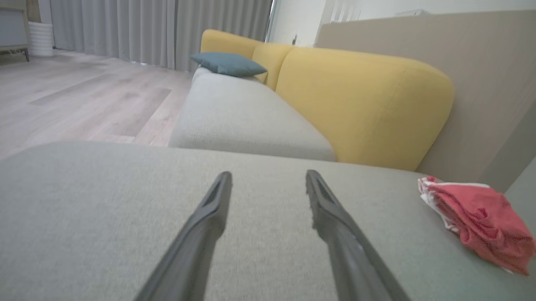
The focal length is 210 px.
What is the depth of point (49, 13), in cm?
248.7
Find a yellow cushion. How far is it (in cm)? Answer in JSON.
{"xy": [373, 98], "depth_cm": 66.4}
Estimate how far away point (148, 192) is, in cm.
28.5
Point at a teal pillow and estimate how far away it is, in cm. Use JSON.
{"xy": [229, 64], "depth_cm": 158.4}
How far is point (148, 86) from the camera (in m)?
2.094
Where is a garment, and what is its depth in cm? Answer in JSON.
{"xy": [473, 208], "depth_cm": 32.2}
